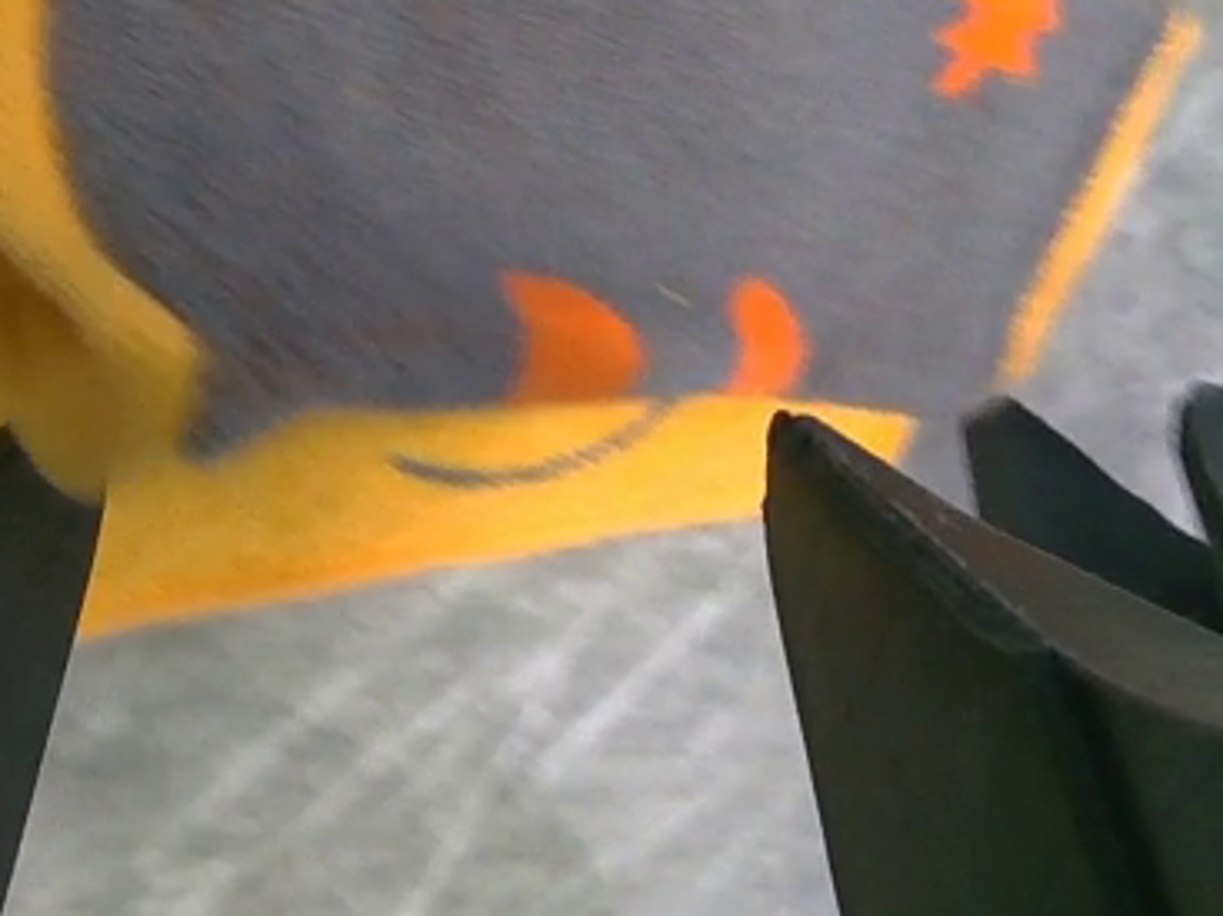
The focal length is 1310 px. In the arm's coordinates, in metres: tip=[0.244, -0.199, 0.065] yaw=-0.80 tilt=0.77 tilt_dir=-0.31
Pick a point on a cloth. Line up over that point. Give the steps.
Cloth: pixel (541, 4)
Where the gripper would land: (202, 253)
Error right in the picture ≈ 0.045 m
Error up in the picture ≈ 0.032 m
Picture right, in the arm's axes = (cos(yaw), sin(yaw)) = (cos(-0.80), sin(-0.80)) = (0.697, -0.717)
Picture up, in the arm's axes = (-sin(yaw), cos(yaw)) = (0.717, 0.697)
Move = error right × picture right + error up × picture up = 0.045 × (0.697, -0.717) + 0.032 × (0.717, 0.697) = (0.054, -0.010) m
Goal = tip + move = (0.244, -0.199) + (0.054, -0.010) = (0.298, -0.209) m
Distance to move = √(0.054² + (-0.010)²) = 0.055 m
Lined up before moving (within 0.02 m)? 0.055 ≥ 0.02, so no
